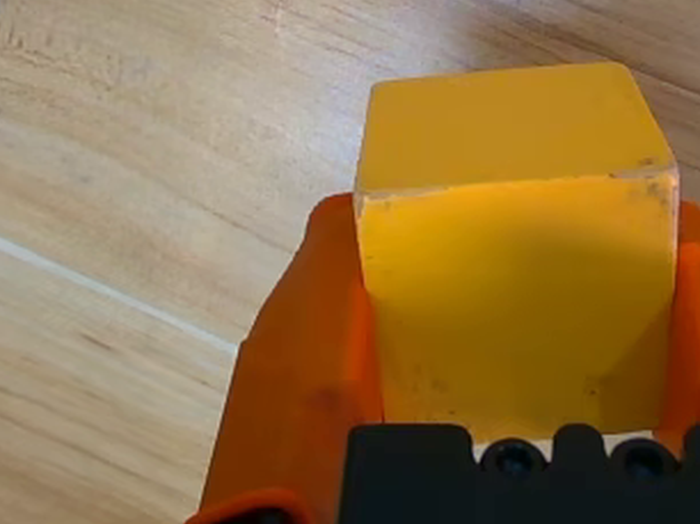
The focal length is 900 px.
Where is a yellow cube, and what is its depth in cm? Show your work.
Position in the image: (518, 188)
Edge pixels: (362, 264), (675, 243)
Size in the image = √((675 - 362)² + (264 - 243)²) = 314 px
True size ≈ 4.0 cm
Depth = focal length × true size / size in the image = 900 × 4.0 / 314 = 11.5 cm
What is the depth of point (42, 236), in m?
0.21
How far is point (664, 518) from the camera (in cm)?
7.3
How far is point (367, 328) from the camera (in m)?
0.11
